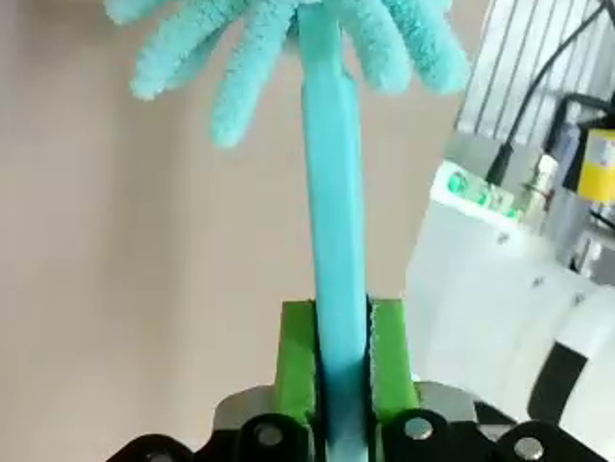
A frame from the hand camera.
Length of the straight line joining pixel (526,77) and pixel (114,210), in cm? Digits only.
46.3
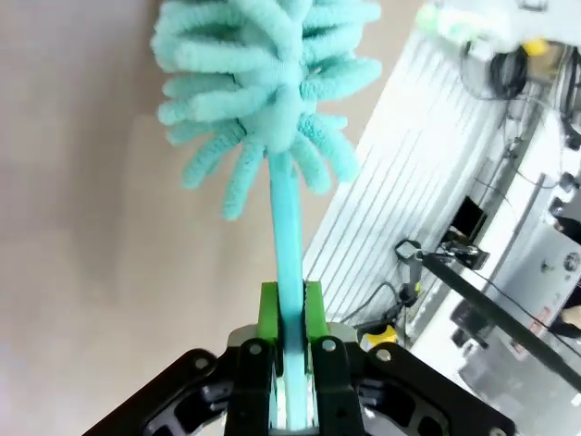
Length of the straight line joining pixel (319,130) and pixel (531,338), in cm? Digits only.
41.9
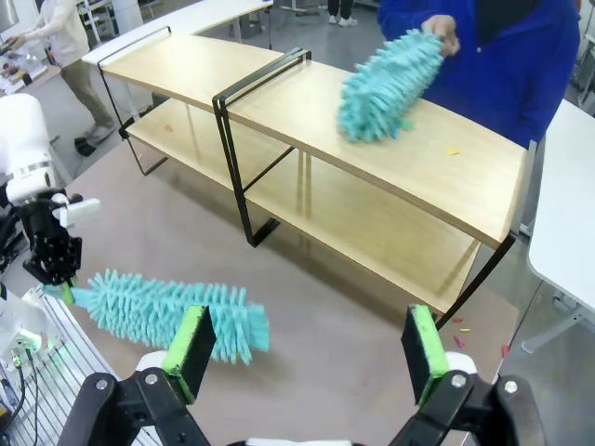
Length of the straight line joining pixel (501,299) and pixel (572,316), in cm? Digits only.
40.8
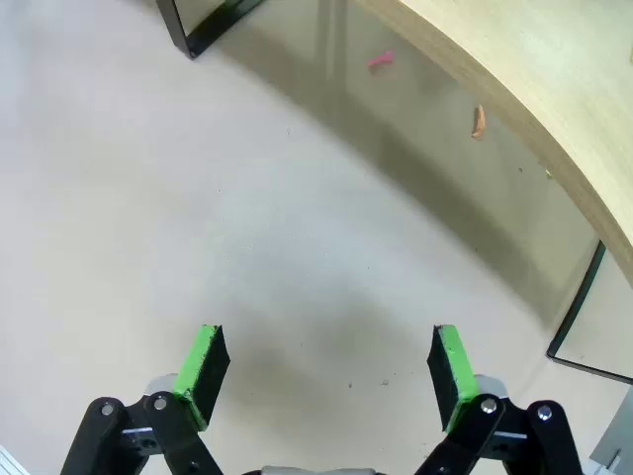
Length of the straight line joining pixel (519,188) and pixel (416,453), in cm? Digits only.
23.9
